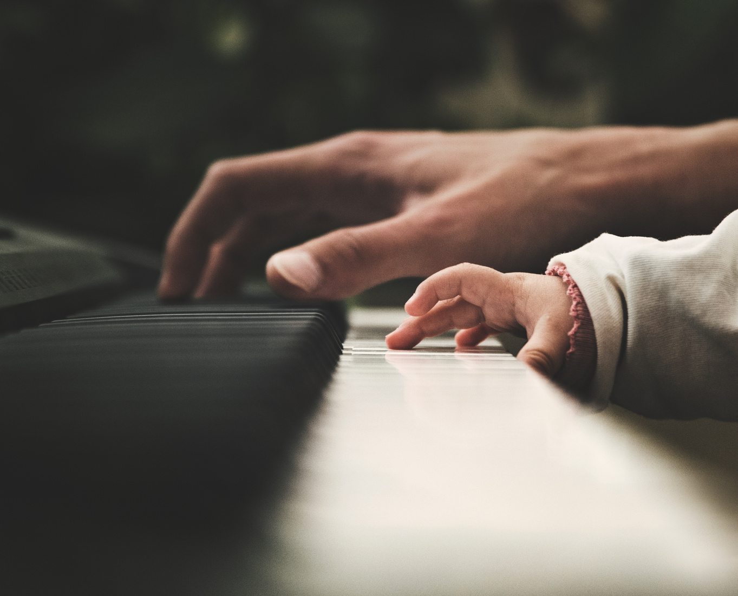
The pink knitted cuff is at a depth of 30.1 cm.
